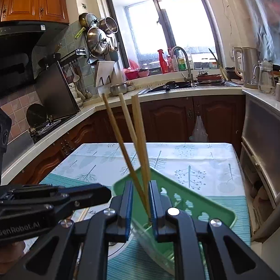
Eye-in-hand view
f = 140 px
How far is the surface at x=228, y=131 away from the surface at x=109, y=78? Roughly is fine. Reply in plain English. Straight-line distance, the surface at x=228, y=131 to the surface at x=109, y=78: 1.11 metres.
How far from the camera would you say the surface at x=77, y=124 is? Roughly is fine. Reply in plain English. Relative to the camera, the surface at x=77, y=124 sits at a depth of 0.83 metres.
Depth estimate for the surface at x=109, y=78, please. Roughly is fine. Reply in plain English. Seen from the camera, the surface at x=109, y=78 lies at a depth of 1.22 metres.
Check if the surface at x=122, y=202 is closer to camera than the surface at x=149, y=121. yes
how far is it the surface at x=80, y=199 to the surface at x=76, y=71
Roughly is fine. Reply in plain English. The distance separating the surface at x=80, y=199 and the surface at x=76, y=71 is roughly 1.26 metres.
